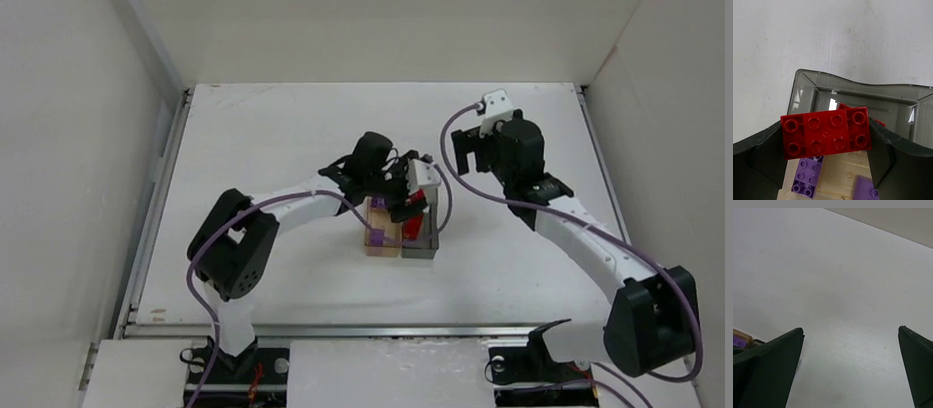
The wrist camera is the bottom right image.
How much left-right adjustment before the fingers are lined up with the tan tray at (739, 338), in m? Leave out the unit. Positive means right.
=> -0.207
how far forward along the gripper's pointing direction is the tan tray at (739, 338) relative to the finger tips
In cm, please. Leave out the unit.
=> 6.9
